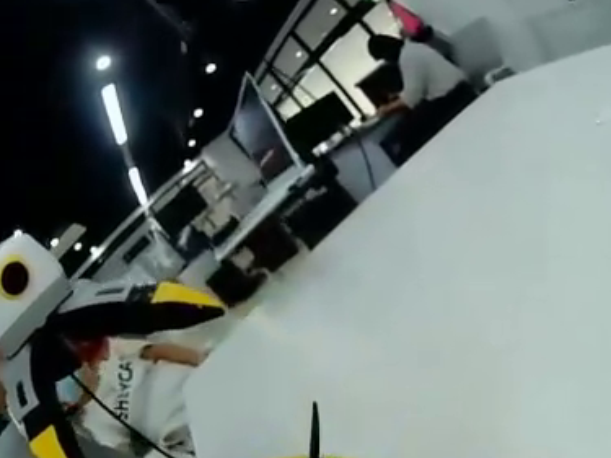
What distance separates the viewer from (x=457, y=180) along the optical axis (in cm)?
45.4

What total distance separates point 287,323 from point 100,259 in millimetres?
5084

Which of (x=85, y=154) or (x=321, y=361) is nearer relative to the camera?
(x=321, y=361)

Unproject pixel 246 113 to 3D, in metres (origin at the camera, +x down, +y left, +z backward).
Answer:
(-0.286, 0.142, -0.804)

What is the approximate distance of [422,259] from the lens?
0.333 m

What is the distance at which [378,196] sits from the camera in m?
0.647

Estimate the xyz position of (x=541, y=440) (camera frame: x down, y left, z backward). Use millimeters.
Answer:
(92, -110, -108)

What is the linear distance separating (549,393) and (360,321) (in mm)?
200

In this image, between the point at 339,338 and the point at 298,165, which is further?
the point at 298,165

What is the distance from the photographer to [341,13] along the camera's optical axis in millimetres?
3245

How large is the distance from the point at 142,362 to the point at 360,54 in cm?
361.9

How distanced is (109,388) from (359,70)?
12.463 ft

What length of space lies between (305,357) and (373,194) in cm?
42.6

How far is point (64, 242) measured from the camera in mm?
3587

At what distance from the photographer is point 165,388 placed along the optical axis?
92.6 centimetres

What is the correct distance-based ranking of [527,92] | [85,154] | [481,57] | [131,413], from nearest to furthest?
[527,92], [131,413], [481,57], [85,154]

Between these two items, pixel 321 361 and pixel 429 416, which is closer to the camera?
pixel 429 416

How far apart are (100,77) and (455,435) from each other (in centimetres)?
317.2

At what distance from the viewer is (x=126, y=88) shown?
2867 millimetres

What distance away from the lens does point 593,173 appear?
23.9cm

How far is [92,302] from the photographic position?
202mm

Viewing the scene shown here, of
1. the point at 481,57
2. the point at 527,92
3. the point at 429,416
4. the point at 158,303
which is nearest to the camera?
the point at 429,416

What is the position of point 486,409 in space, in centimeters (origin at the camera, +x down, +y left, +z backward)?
(9.2, -9.7, -14.6)
